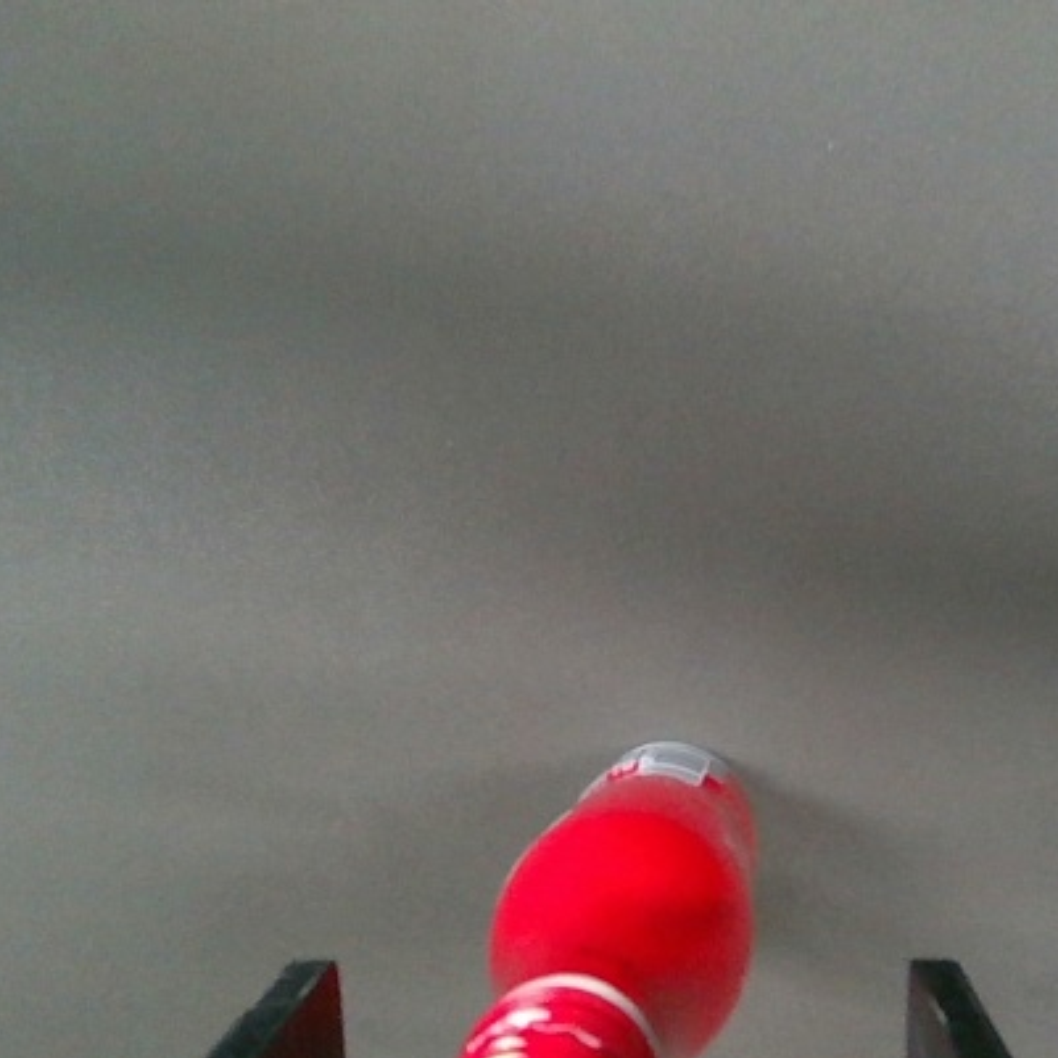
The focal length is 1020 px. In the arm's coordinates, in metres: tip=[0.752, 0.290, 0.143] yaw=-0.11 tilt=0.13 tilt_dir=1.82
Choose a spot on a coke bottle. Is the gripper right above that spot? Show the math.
Coke bottle: pixel (613, 927)
Spot straight below the gripper: (612, 983)
Offset right in the picture ≈ -0.001 m
Offset up in the picture ≈ 0.007 m
Picture right, in the arm's axes = (cos(yaw), sin(yaw)) = (cos(-0.11), sin(-0.11)) = (0.994, -0.110)
Picture up, in the arm's axes = (-sin(yaw), cos(yaw)) = (0.110, 0.994)
Move = offset right · picture right + offset up · picture up = -0.001 · (0.994, -0.110) + 0.007 · (0.110, 0.994) = (0.000, 0.007) m
Goal = tip + move = (0.752, 0.290) + (0.000, 0.007) = (0.752, 0.297) m
Distance to move = √(0.000² + 0.007²) = 0.007 m
Lined up (within 0.02 m)? 0.007 < 0.02, so yes
